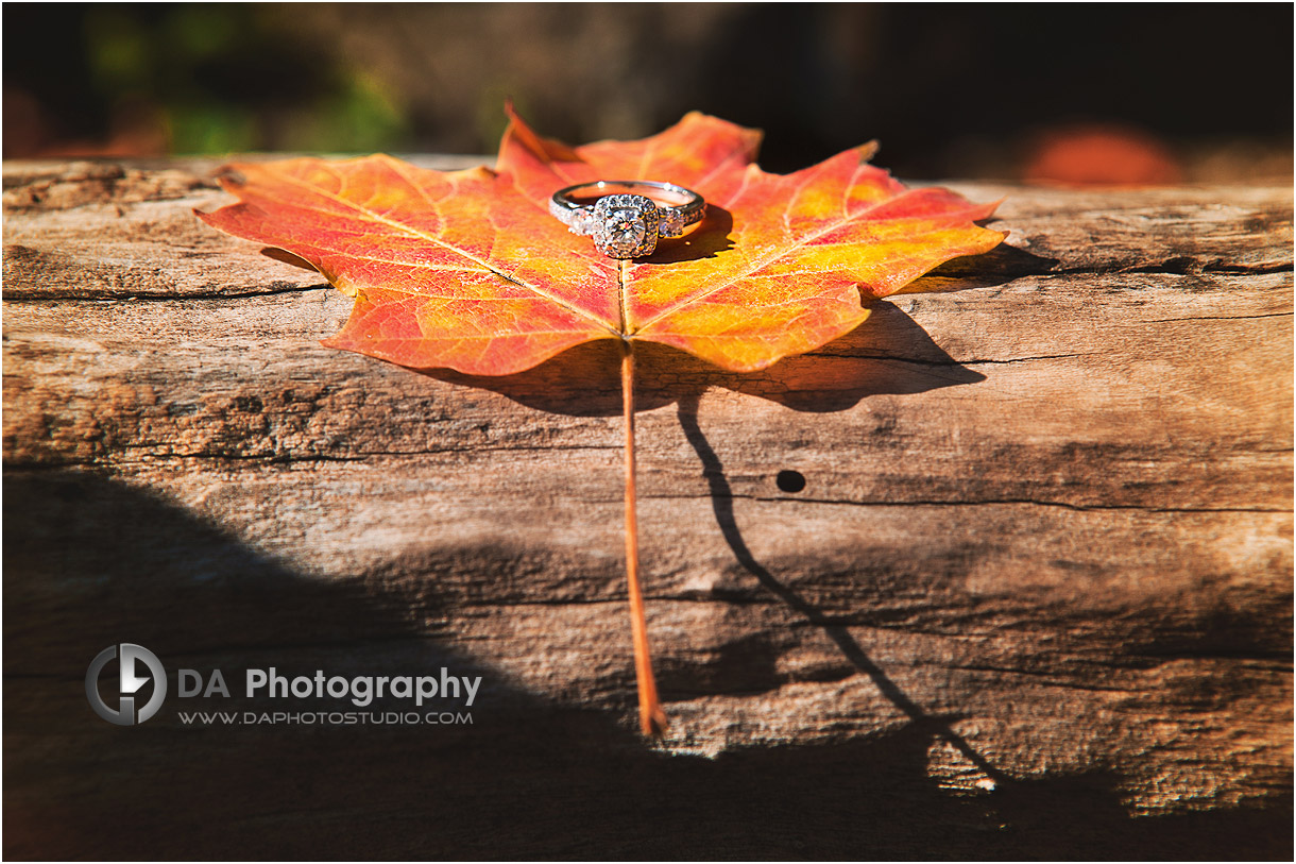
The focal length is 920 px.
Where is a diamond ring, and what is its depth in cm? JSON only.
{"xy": [628, 215], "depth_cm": 12.5}
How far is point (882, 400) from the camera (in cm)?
11.7
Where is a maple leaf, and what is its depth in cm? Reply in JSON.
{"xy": [575, 293], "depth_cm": 11.8}
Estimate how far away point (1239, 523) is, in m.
0.107
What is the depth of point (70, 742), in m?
0.100
